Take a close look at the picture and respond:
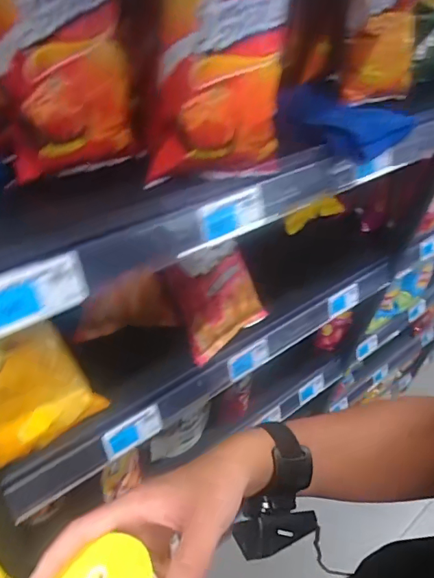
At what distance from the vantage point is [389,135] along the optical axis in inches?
22.30

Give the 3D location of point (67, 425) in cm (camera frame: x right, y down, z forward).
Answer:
(-17.3, 15.8, 52.4)

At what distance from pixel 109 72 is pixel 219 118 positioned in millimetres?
104

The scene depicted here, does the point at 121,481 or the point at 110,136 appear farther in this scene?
the point at 121,481

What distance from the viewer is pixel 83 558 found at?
27.5 cm

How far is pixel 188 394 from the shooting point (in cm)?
63.0

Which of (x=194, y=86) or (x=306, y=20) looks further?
(x=306, y=20)

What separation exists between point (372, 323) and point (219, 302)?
1.892 feet

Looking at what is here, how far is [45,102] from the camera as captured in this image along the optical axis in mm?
401

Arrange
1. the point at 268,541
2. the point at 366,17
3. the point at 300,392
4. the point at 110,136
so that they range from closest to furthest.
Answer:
the point at 268,541
the point at 110,136
the point at 366,17
the point at 300,392

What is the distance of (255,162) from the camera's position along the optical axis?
1.570ft

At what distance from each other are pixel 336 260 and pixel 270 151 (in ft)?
1.715

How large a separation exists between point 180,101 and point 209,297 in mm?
275

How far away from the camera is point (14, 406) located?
1.522ft

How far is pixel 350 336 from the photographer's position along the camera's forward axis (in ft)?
3.519

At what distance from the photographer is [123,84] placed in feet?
1.479

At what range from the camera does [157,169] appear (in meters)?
0.446

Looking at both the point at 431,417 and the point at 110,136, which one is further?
the point at 110,136

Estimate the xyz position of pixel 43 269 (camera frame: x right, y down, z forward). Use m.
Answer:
(-0.133, -0.014, 0.358)

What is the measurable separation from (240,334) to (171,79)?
0.373 metres

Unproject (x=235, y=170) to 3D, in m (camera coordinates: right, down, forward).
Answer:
(0.017, -0.114, 0.480)

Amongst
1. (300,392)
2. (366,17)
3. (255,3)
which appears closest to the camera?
(255,3)

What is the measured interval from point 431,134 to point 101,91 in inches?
19.54
